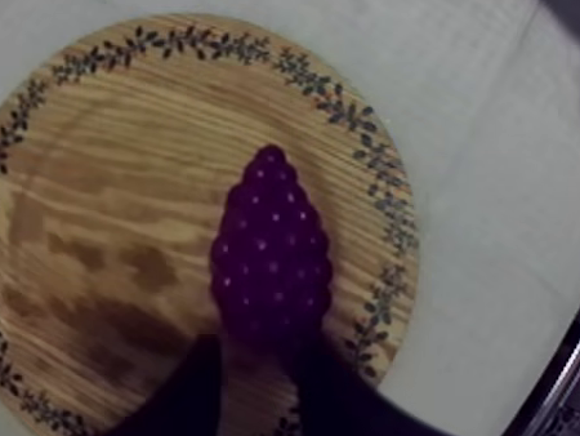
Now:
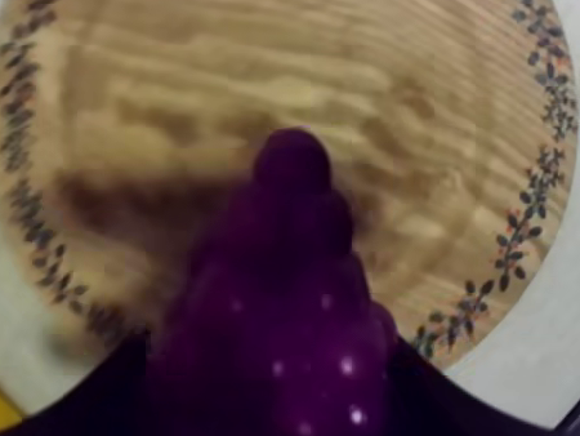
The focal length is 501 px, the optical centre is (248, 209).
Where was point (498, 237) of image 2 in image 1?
[346, 342]
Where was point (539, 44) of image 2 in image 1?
[378, 177]
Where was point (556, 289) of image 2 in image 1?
[411, 384]
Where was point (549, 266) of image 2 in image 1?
[399, 365]
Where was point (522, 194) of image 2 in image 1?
[367, 304]
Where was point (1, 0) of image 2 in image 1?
out of view
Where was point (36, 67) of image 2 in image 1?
out of view
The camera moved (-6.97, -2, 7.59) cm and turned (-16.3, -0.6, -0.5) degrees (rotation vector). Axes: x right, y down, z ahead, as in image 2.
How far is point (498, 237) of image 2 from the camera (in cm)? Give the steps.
Same point in image 1: (346, 342)
Lens distortion: too large to triangulate
Estimated depth ~ 24.8 cm
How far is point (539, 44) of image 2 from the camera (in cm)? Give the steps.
Same point in image 1: (378, 177)
Lens distortion: too large to triangulate
Estimated depth ~ 22.4 cm
